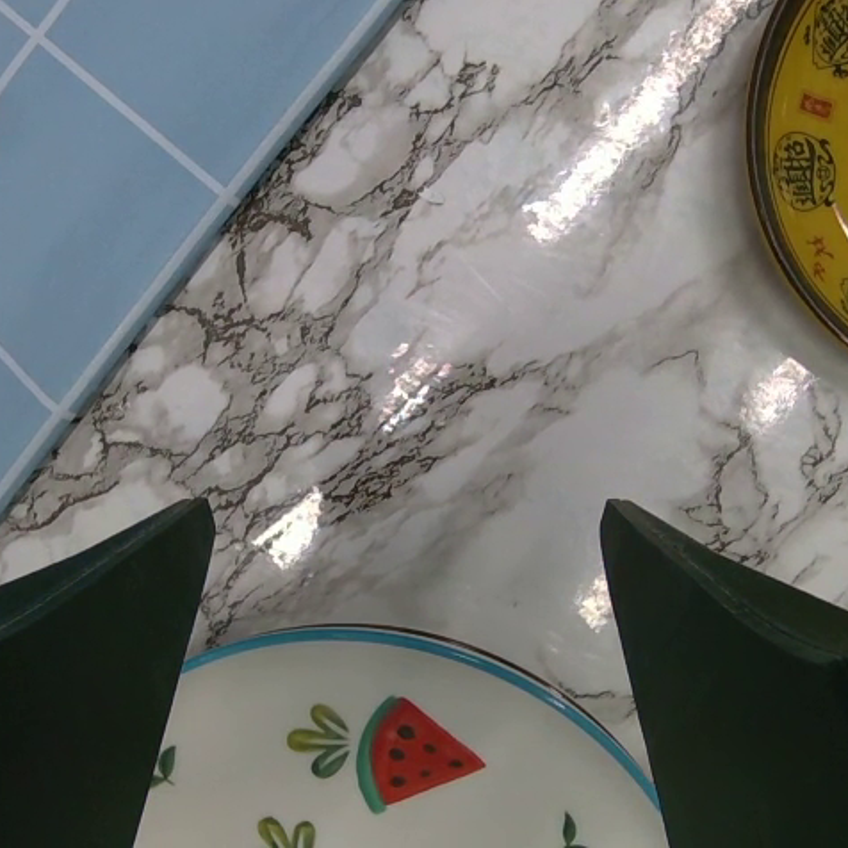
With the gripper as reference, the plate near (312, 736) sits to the left.
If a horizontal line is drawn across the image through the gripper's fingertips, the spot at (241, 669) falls below it.
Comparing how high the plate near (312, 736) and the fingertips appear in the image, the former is lower.
